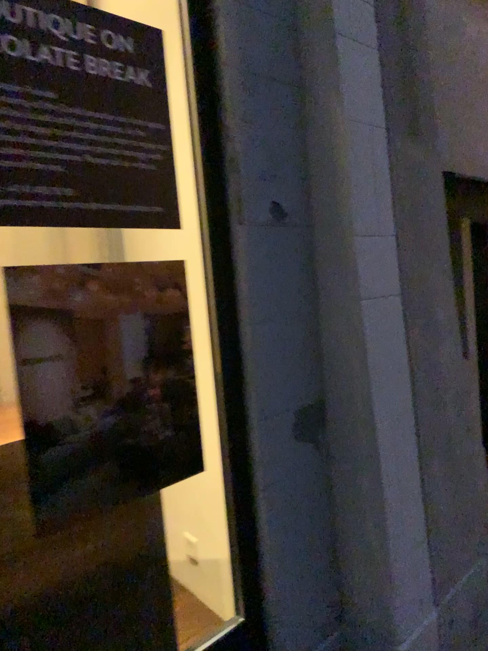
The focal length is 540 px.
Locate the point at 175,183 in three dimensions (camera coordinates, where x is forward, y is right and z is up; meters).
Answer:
(1.51, -0.19, 0.38)

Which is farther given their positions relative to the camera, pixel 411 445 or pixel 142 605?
pixel 411 445

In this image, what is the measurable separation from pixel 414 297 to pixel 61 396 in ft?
4.50

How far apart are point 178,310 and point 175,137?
0.50 m

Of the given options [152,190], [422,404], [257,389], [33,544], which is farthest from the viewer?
[422,404]

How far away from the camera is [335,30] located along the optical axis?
1.67 meters

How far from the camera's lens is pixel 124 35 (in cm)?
136

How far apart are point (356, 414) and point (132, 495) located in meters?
0.75

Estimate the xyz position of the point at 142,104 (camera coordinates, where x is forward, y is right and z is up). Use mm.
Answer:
(1398, -259, 552)

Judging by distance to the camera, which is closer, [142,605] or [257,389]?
[142,605]

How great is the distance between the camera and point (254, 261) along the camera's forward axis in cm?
162

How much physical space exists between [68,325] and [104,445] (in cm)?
31

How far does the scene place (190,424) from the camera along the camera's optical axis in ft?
5.19

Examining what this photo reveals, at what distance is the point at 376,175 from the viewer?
1.84 meters

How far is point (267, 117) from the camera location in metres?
1.67

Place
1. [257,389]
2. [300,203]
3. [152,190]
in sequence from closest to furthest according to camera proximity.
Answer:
[152,190] → [257,389] → [300,203]

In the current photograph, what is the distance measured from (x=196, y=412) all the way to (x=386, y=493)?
2.30 feet

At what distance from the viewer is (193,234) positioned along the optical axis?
5.07 feet

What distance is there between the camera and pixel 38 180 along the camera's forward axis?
120 centimetres

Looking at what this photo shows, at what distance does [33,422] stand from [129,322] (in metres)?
0.33

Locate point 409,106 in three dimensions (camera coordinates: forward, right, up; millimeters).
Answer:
(2035, 625, 794)

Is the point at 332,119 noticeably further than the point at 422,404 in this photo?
No

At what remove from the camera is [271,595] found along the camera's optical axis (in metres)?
1.67
